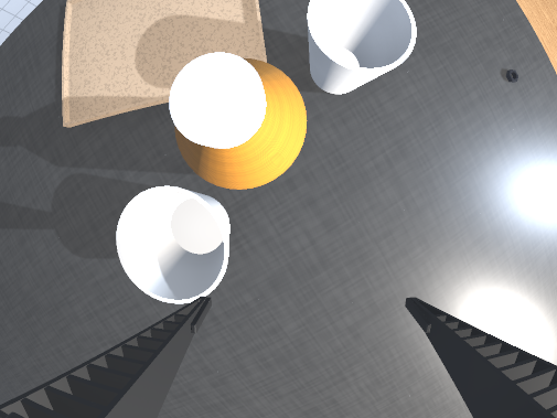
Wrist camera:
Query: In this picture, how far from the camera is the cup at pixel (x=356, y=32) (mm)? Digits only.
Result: 214
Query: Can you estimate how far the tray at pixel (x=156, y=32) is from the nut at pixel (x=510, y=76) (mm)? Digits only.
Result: 363
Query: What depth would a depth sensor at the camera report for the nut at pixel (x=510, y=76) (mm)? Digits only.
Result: 243
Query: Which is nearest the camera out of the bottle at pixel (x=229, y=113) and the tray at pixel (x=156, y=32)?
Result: bottle
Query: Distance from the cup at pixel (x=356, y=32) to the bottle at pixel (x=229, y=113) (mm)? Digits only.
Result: 184
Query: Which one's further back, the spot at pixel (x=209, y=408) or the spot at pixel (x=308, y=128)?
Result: spot at pixel (x=209, y=408)
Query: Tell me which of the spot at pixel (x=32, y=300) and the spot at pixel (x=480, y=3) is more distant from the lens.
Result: spot at pixel (x=32, y=300)
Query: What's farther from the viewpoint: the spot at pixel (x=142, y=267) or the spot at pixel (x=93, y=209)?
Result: spot at pixel (x=93, y=209)
